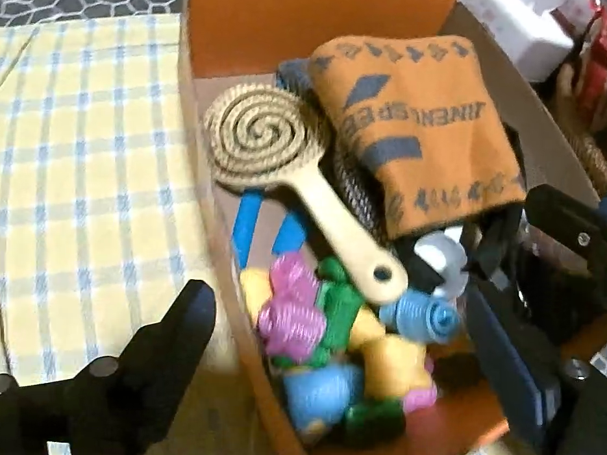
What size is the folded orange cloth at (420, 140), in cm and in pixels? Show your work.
Physical size ≈ 12.7 cm
Edges: (381, 37), (452, 223)
Size in the image = √((452 - 381)² + (223 - 37)²) = 199 px
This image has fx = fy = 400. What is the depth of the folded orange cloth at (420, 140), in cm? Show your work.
Distance = focal length × physical size / size in the image = 400 × 12.7 / 199 = 25.5 cm
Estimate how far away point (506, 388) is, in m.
0.081
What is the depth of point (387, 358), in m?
0.194
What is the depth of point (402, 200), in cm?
20.0
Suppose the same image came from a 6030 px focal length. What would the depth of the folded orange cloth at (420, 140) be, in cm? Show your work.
Distance = focal length × physical size / size in the image = 6030 × 12.7 / 199 = 384.8 cm
